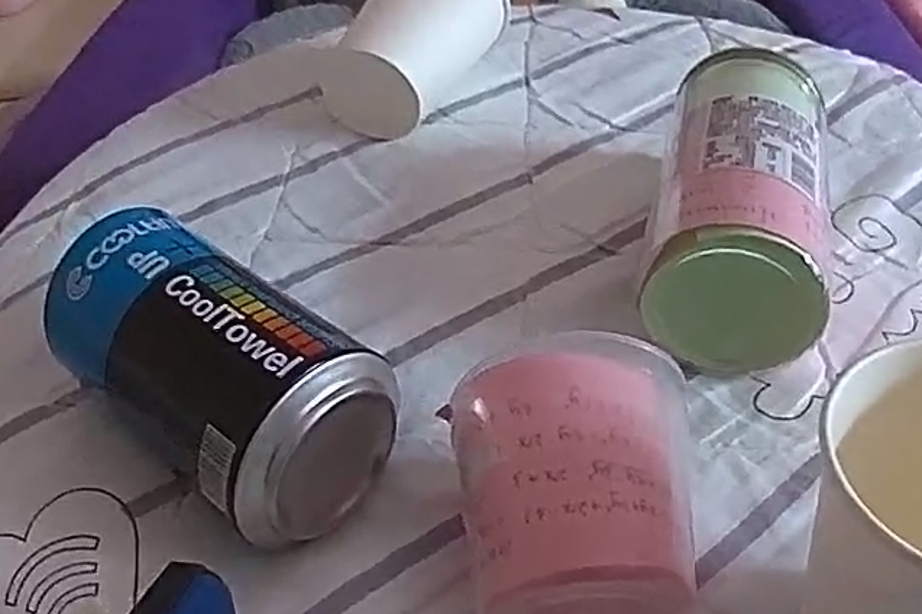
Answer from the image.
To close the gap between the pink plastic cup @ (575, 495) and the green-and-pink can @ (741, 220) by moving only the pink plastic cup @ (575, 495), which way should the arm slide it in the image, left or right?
right
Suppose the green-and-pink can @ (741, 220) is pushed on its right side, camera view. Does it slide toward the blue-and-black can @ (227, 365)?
yes
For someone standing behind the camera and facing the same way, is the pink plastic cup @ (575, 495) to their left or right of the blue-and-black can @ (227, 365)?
right
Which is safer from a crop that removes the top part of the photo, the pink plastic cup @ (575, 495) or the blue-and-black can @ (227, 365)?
the pink plastic cup
